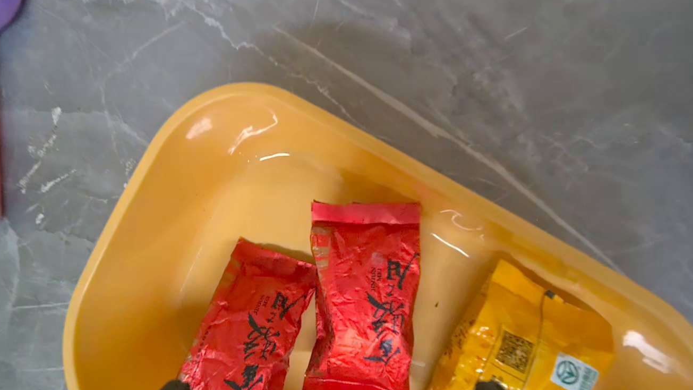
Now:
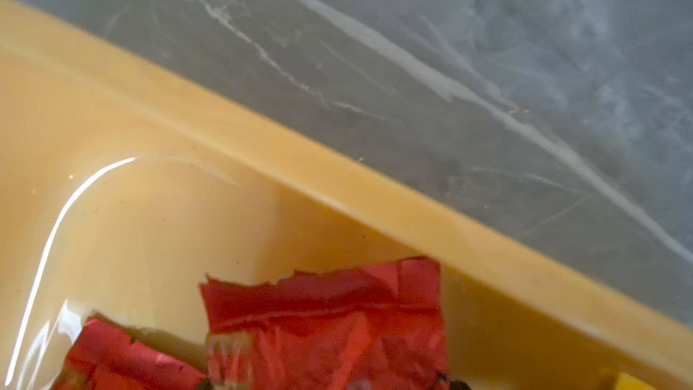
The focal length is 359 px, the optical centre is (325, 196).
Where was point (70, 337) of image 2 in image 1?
[232, 246]
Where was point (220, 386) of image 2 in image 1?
[317, 244]
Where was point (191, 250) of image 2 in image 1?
[298, 203]
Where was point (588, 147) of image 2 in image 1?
[511, 166]
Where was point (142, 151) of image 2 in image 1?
[281, 152]
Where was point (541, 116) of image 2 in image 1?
[486, 148]
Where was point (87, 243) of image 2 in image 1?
[246, 196]
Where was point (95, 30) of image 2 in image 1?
hidden
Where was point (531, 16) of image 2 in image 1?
[481, 98]
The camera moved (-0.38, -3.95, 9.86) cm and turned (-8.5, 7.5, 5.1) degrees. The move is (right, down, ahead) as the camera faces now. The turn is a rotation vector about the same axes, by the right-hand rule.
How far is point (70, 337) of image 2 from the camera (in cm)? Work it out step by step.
Match in image 1: (232, 246)
Lens distortion: small, but non-square pixels can throw off triangulation
Estimated depth: about 11.2 cm
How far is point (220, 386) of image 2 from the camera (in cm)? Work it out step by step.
Match in image 1: (317, 244)
Lens distortion: small, but non-square pixels can throw off triangulation
Estimated depth: about 7.4 cm
